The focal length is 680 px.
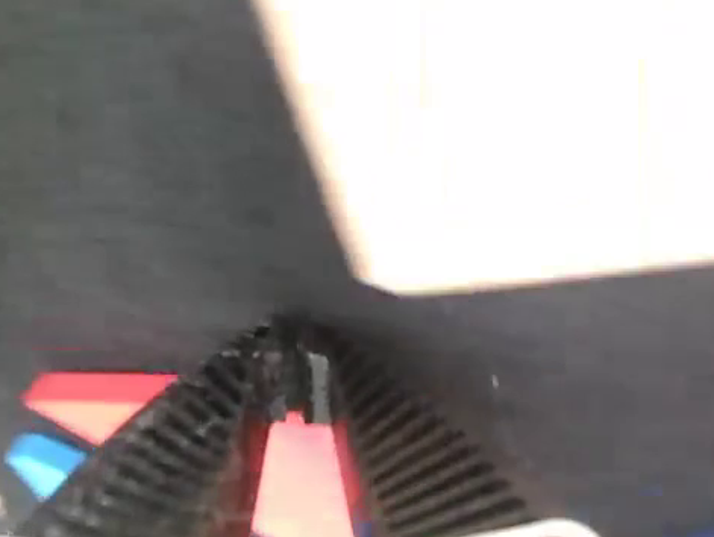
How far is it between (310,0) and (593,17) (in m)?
0.030

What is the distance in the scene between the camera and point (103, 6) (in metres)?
0.086

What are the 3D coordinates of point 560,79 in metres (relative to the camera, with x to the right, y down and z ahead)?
(0.023, -0.021, 0.075)

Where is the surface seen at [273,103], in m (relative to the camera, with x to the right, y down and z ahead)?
(-0.011, -0.022, 0.090)

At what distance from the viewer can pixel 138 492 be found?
0.283ft

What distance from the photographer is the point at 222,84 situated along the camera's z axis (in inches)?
3.52

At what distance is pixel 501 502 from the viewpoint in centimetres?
8.6

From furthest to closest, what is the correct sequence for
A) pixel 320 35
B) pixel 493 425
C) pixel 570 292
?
pixel 493 425 → pixel 570 292 → pixel 320 35

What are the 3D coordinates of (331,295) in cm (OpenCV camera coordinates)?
(-0.4, 0.4, 11.1)

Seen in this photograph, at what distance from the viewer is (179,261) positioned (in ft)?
0.375

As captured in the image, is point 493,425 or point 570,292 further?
point 493,425

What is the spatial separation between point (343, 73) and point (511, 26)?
20 millimetres

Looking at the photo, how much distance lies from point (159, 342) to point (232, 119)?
0.178ft

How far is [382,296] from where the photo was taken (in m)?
0.109

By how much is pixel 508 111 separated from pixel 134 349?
88 mm

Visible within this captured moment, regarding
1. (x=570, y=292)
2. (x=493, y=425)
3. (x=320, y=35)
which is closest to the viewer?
(x=320, y=35)

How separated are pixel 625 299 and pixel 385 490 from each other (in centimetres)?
4.2

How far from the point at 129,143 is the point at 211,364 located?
3.6 centimetres

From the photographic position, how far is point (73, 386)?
0.141 meters

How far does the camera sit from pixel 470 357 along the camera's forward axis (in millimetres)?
111

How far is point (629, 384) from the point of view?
0.106m

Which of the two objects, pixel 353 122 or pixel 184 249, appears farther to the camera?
pixel 184 249
